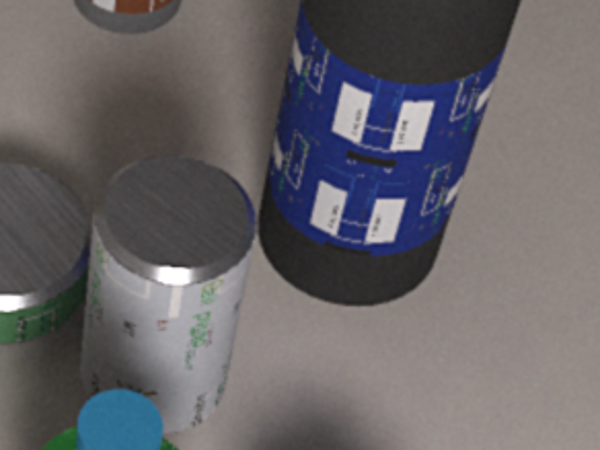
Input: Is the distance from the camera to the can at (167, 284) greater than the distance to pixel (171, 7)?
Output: no
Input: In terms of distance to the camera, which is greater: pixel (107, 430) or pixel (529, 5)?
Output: pixel (529, 5)
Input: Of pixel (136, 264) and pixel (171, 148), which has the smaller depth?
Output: pixel (136, 264)
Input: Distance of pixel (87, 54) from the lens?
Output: 100 cm
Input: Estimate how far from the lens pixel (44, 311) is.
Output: 87 cm
